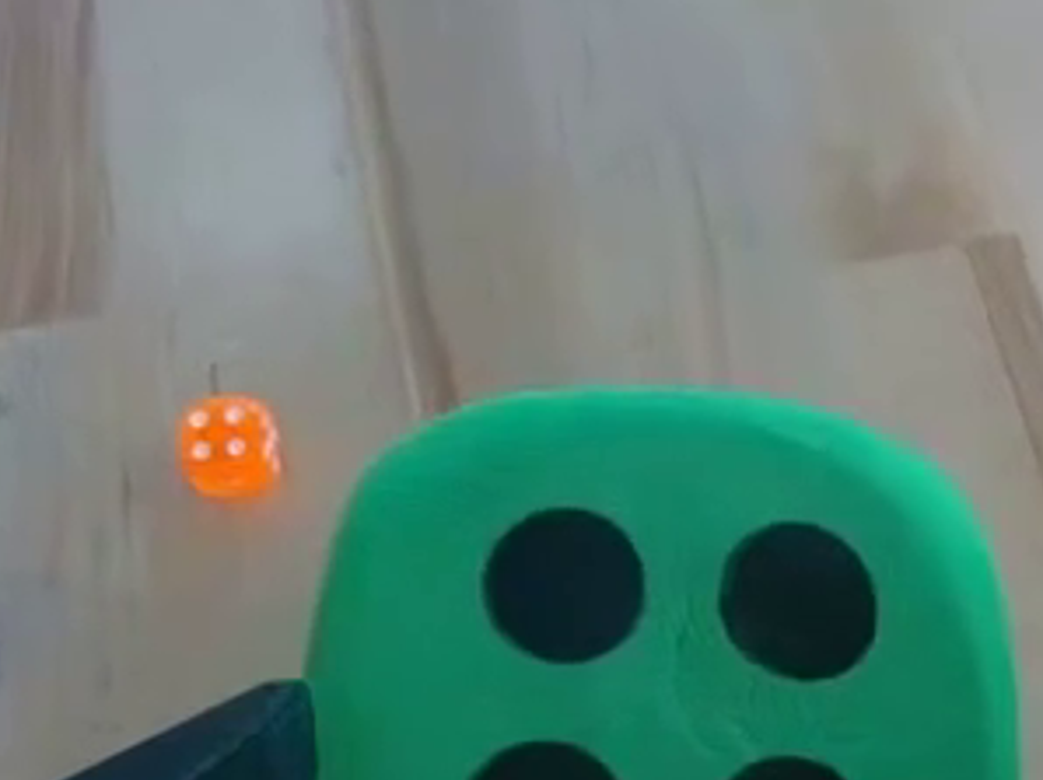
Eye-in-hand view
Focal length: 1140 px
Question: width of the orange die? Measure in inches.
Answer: 0.6 inches.

